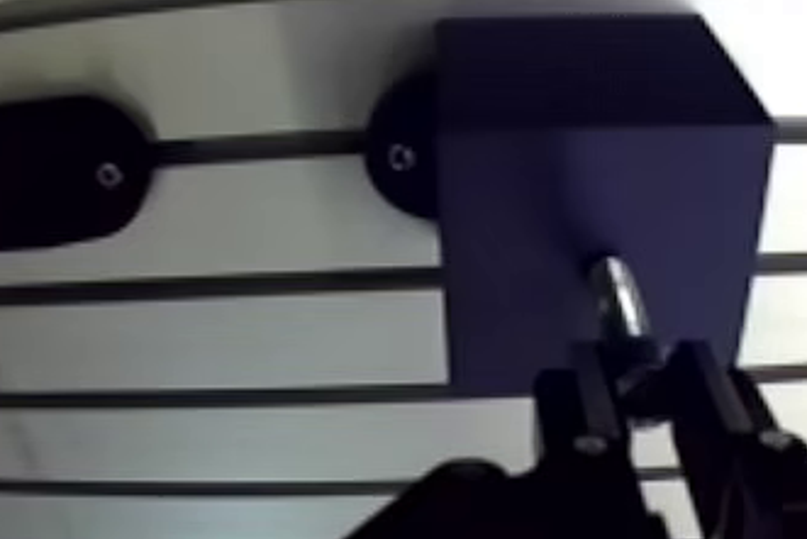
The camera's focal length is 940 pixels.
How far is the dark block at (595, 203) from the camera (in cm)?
21.1
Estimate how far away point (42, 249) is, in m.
0.273
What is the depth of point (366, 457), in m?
0.351
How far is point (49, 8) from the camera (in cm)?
24.5
